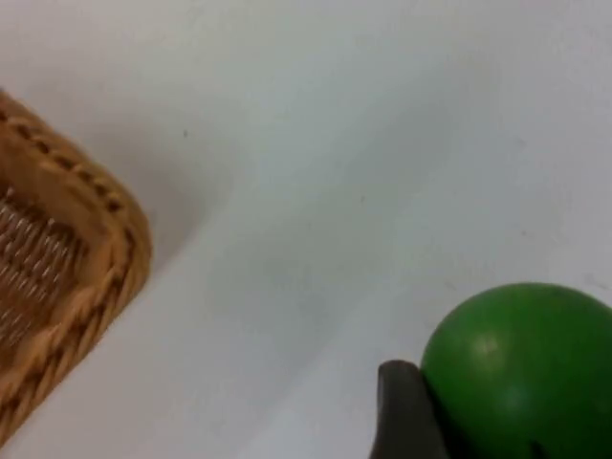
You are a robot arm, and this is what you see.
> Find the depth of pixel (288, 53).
Somewhere near 39.5 centimetres.
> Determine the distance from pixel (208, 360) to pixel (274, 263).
About 7.1 centimetres apart.
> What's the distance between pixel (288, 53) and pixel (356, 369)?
They're about 21.4 centimetres apart.
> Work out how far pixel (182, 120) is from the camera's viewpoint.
Roughly 38.0 centimetres.
